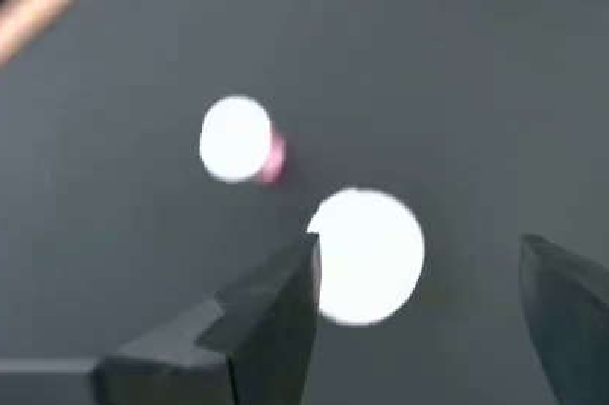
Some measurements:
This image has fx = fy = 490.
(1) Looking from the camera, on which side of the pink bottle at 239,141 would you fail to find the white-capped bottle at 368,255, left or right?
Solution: Left
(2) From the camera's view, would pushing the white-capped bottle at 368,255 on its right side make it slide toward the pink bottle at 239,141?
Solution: Yes
